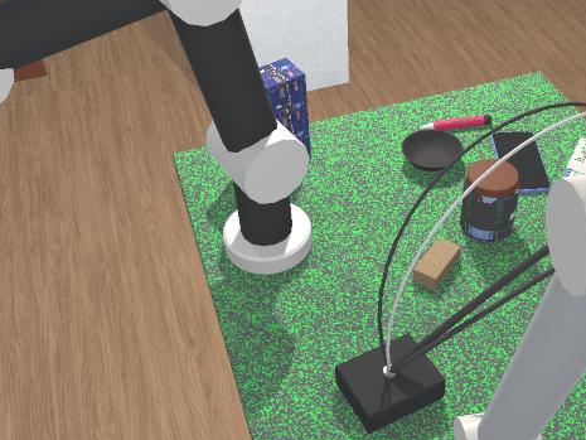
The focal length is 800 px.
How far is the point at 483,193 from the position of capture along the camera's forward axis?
114.4cm

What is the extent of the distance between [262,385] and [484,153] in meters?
0.588

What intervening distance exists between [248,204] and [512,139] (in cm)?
51.8

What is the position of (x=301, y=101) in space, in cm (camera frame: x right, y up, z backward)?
(1.5, 19.3, -129.5)

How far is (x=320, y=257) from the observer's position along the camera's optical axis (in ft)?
3.973

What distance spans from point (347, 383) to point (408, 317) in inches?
6.58

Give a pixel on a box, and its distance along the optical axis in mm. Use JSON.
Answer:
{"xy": [436, 264], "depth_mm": 1150}

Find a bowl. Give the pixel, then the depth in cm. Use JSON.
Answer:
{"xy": [431, 149], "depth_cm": 137.4}

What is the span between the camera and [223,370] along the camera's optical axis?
223.5cm

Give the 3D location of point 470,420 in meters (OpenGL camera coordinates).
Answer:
(0.188, -0.212, -0.838)

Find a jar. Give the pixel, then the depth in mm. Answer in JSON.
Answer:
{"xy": [490, 201], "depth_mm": 1146}

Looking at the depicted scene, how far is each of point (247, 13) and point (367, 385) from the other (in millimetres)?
2137

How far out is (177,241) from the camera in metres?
2.620

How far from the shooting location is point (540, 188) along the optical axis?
4.189 feet

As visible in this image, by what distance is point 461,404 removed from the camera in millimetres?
1008

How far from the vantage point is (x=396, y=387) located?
0.986m

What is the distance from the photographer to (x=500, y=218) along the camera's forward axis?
1168mm
